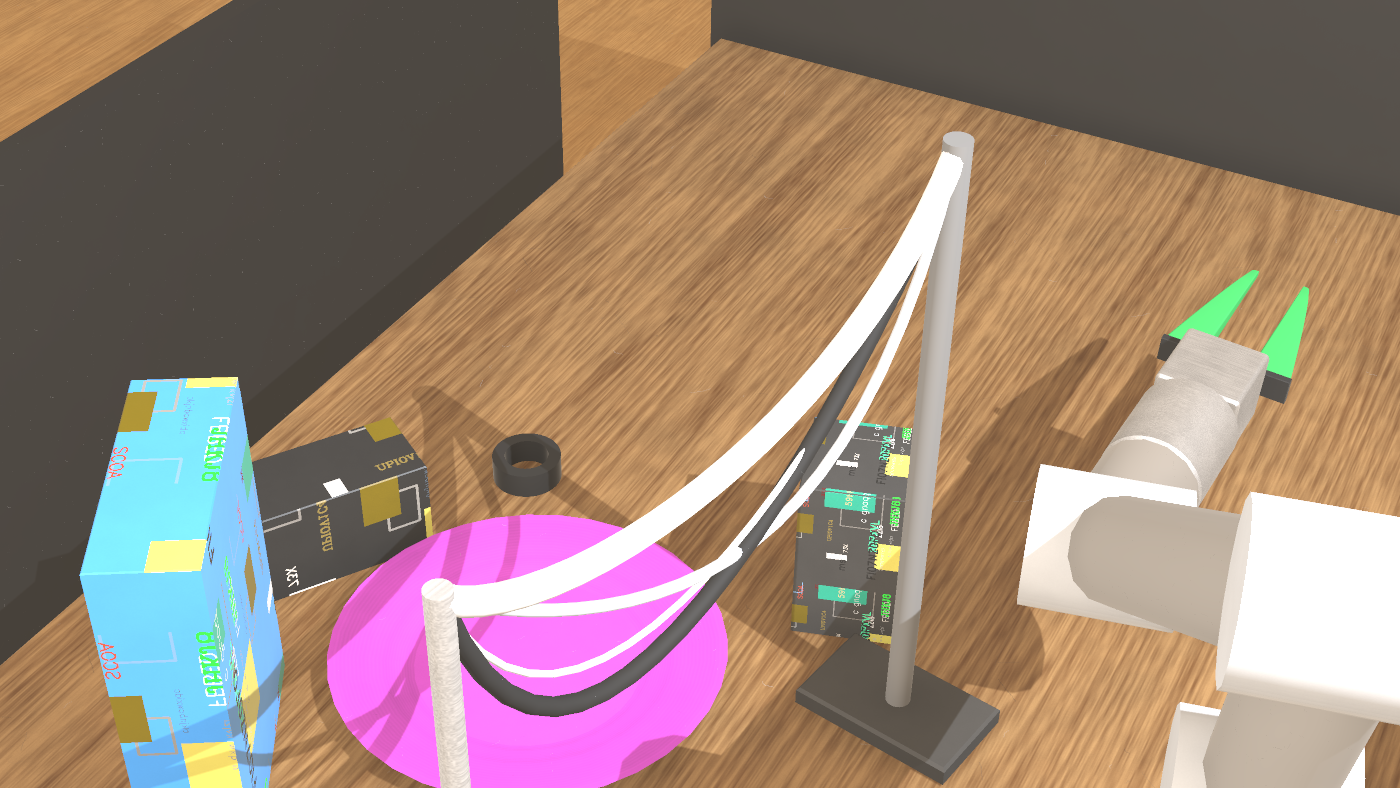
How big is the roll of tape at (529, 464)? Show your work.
Actual span ≈ 4.9 cm
Edges: (493, 466), (560, 463)
Apparent span = √((560 - 493)² + (466 - 463)²) = 67 px
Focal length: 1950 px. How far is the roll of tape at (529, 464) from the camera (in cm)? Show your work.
Distance = focal length · actual span / apparent span = 1950 · 4.9 / 67 = 142.6 cm
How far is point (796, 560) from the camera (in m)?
1.28
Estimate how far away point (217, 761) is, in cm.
109.5
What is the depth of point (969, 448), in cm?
147.3
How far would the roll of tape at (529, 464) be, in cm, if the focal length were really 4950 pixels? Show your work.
Distance = focal length · actual span / apparent span = 4950 · 4.9 / 67 = 362.0 cm
